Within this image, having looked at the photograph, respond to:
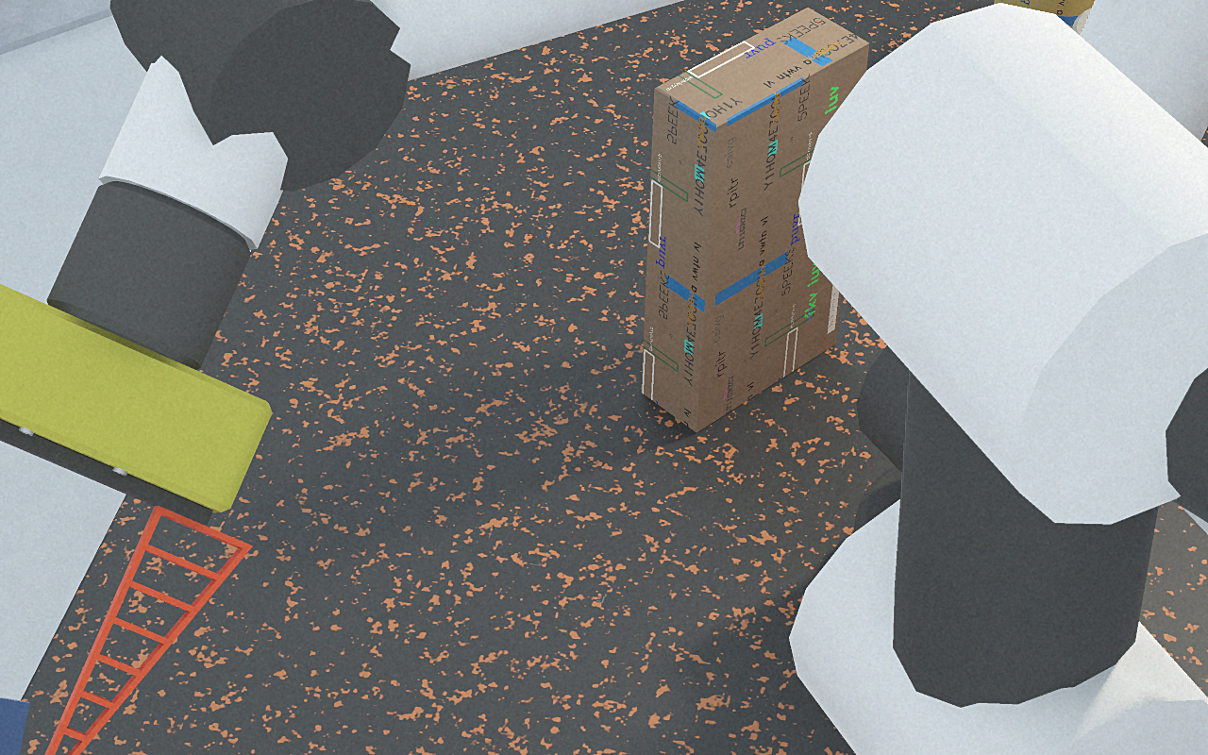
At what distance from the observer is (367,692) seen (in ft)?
3.452

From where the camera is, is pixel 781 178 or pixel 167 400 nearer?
pixel 167 400

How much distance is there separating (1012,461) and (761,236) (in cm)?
45.3

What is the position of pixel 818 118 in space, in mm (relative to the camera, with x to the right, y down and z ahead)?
(97, -117, 1109)

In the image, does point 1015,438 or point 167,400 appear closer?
point 1015,438

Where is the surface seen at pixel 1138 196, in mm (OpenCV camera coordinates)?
(145, -49, 667)

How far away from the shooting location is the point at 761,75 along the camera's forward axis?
1.084 metres

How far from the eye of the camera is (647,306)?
1.158 m

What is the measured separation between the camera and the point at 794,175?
44.05 inches

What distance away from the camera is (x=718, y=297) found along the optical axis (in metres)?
1.128

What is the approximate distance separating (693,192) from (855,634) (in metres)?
0.294

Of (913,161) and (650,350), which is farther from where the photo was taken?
(650,350)

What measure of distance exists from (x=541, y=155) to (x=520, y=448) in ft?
0.762

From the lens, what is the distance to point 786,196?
1124mm

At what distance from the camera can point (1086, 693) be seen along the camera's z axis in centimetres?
80.4

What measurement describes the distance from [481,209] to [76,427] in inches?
19.68

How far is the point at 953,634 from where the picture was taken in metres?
0.799
